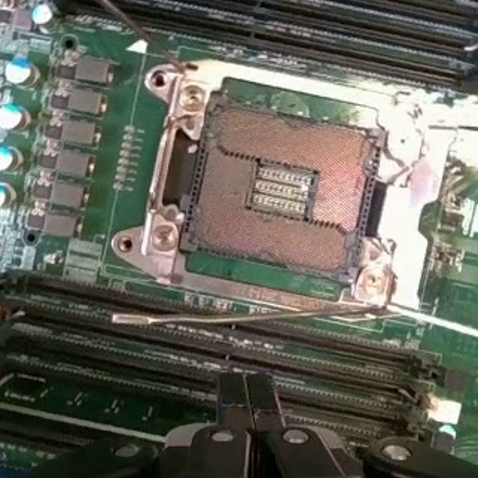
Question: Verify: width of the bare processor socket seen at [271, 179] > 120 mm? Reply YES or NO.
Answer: NO

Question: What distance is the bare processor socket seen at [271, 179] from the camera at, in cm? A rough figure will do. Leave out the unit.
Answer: 19

